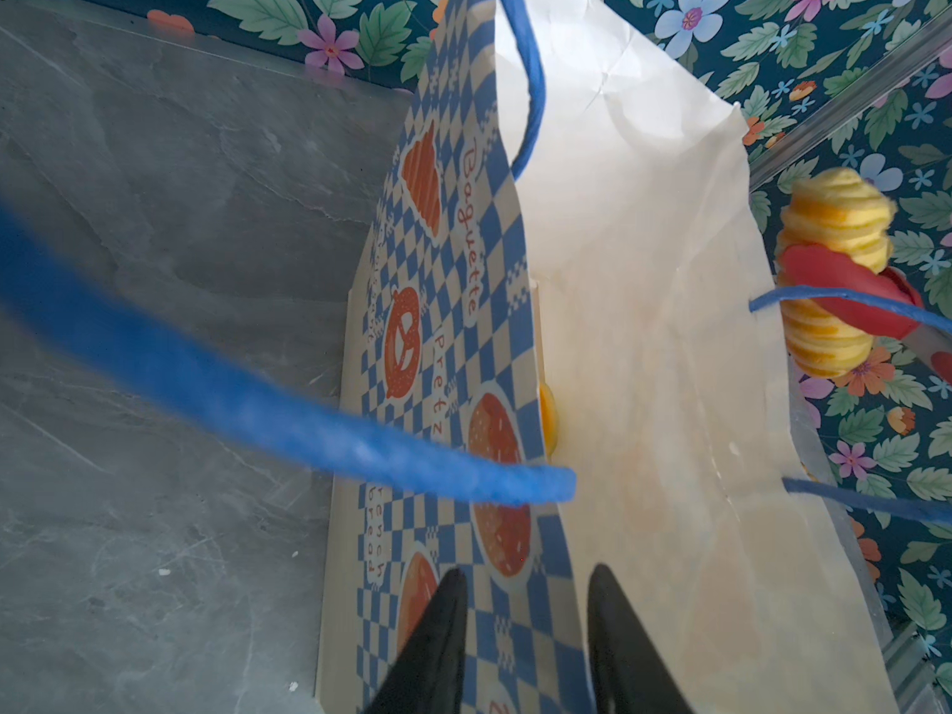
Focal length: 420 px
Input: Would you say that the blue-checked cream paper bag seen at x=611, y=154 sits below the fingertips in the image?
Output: No.
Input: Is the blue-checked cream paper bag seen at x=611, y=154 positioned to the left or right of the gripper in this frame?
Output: For the blue-checked cream paper bag seen at x=611, y=154, it's right.
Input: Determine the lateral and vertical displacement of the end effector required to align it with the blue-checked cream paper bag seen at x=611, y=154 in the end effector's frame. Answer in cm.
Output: To line the gripper up with the blue-checked cream paper bag seen at x=611, y=154 in its own frame, it should move 5.0cm to the right and 7.4cm up.
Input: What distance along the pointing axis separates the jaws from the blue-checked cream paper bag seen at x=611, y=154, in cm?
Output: Still 20.8cm.
